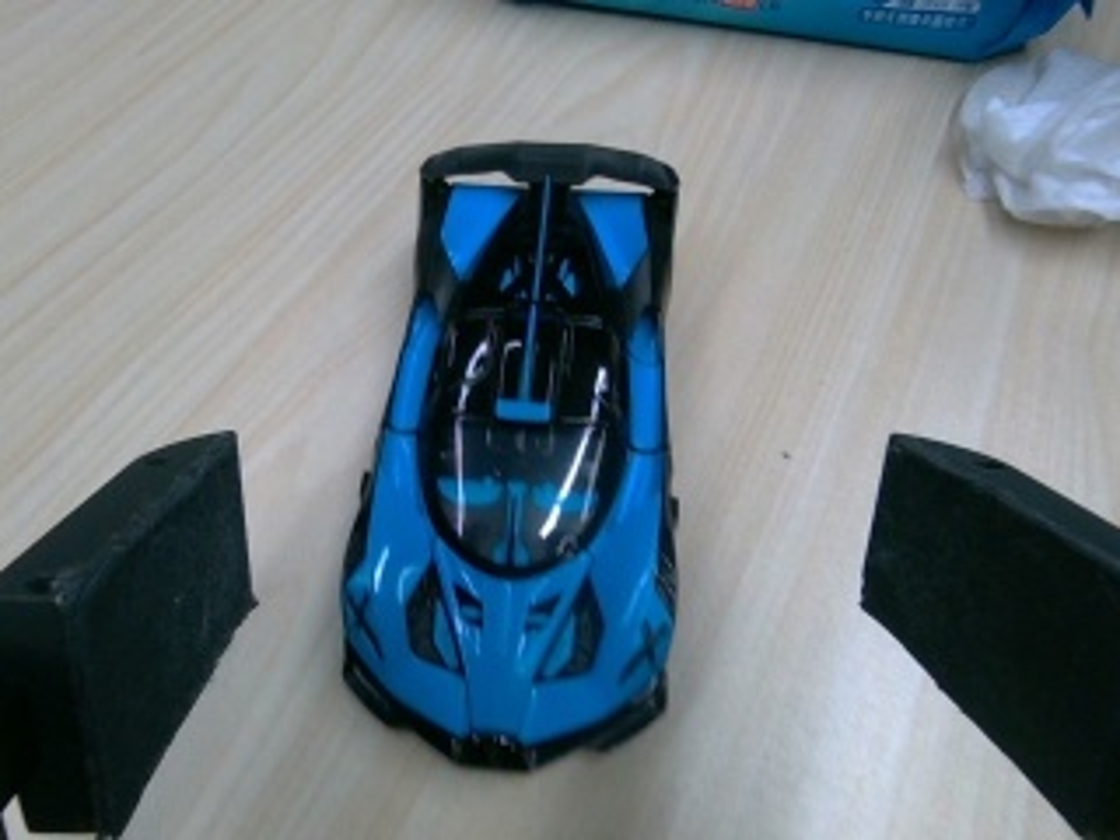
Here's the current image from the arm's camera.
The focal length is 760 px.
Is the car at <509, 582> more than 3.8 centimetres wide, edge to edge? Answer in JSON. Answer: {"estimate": true}
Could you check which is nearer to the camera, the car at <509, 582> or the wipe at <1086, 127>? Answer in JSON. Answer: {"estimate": "car"}
